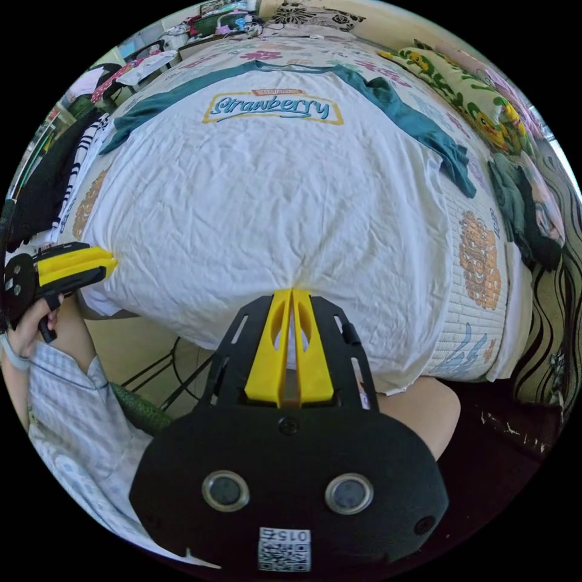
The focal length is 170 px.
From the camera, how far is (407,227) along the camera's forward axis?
0.168 metres

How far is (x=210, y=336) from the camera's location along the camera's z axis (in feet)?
0.653

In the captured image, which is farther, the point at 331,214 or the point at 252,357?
the point at 331,214

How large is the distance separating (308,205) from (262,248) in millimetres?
67

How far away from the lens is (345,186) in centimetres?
16.5

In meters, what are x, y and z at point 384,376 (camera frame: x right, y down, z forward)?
(0.129, 0.111, 0.195)

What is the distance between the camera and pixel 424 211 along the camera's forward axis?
171 mm

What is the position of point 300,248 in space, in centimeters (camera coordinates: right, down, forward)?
(1.0, -4.7, 16.5)

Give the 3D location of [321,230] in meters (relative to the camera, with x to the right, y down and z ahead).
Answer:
(0.032, -0.068, 0.165)

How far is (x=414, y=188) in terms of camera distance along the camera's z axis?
17.0 cm

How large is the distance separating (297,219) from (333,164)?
0.301ft

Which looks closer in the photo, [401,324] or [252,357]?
[252,357]

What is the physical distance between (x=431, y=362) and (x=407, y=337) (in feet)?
0.282

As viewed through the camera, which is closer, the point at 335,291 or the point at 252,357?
the point at 252,357

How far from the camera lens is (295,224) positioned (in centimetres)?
16.3

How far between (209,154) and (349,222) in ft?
0.640

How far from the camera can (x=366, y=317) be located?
0.172 meters

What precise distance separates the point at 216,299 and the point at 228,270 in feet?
0.113

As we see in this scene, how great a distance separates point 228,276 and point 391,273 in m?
0.176

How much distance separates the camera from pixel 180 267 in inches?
6.46

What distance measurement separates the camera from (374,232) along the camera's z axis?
0.547 feet
